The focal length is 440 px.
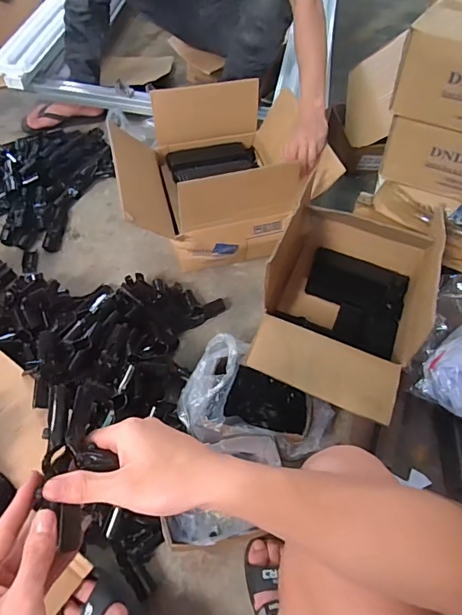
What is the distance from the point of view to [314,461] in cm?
45.8

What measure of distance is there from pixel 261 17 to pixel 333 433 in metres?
0.914

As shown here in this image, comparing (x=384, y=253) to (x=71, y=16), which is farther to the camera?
(x=71, y=16)

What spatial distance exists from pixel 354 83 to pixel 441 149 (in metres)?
0.613

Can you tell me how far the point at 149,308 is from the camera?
94.9 centimetres

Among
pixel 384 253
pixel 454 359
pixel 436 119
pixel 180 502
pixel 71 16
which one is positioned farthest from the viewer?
pixel 71 16

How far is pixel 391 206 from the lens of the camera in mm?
943

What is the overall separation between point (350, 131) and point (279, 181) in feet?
1.405

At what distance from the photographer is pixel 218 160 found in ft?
3.821

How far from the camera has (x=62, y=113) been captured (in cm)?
129.3

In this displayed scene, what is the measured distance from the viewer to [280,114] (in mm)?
1103

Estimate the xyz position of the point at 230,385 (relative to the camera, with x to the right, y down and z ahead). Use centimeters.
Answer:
(-0.2, 13.9, 78.8)

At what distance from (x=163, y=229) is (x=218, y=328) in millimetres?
245

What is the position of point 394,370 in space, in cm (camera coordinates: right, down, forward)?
(29.1, 11.3, 79.0)

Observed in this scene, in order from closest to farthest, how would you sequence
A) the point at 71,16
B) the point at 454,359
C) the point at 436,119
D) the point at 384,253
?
1. the point at 436,119
2. the point at 454,359
3. the point at 384,253
4. the point at 71,16

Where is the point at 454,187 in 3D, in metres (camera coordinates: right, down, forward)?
(0.412, -0.221, 0.819)

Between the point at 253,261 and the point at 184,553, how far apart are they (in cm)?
65.7

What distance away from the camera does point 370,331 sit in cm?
100.6

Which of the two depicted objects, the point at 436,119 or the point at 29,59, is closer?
the point at 436,119

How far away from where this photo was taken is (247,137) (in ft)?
3.745

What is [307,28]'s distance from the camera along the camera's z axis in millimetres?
935

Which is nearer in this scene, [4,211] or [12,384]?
[12,384]

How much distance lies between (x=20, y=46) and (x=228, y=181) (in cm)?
74.8
